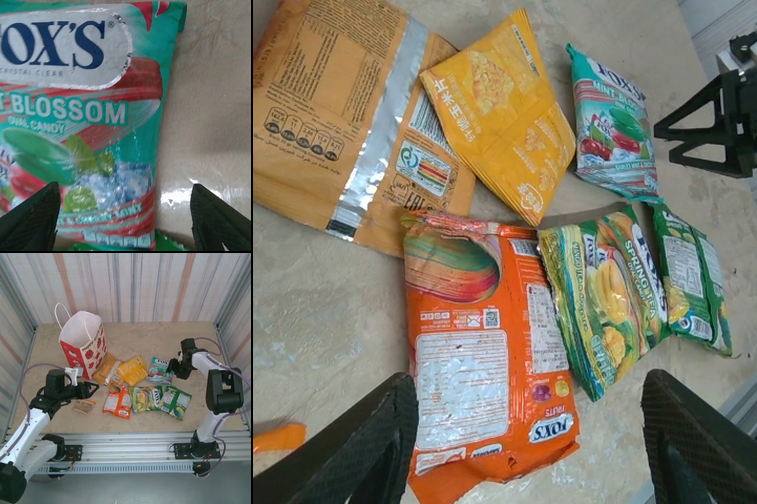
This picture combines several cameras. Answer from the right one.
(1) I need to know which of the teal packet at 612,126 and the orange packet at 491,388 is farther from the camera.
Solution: the teal packet
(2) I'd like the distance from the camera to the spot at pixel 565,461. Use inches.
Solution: 11.5 inches
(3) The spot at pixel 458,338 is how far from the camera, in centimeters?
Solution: 23.9 centimeters
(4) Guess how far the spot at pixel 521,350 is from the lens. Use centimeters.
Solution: 26.3 centimeters
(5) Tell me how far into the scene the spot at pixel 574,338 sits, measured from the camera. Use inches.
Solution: 12.1 inches
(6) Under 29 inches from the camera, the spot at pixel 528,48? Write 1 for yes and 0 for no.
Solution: 1
